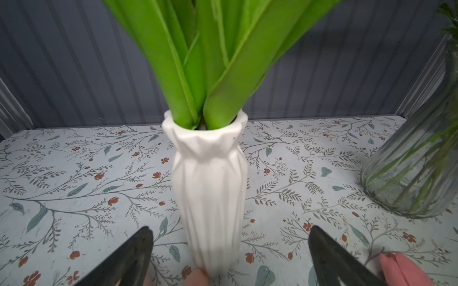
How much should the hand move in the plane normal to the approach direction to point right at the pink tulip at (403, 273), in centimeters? Right by 18 centimeters and down by 10 centimeters
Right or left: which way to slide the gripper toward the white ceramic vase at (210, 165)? Left
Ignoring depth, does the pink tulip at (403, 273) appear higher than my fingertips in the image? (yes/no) No
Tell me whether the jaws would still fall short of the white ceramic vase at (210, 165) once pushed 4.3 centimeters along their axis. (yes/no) No
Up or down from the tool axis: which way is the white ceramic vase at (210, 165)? Up
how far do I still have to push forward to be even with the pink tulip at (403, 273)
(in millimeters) ~28 millimeters
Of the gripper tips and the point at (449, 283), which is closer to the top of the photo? The gripper tips
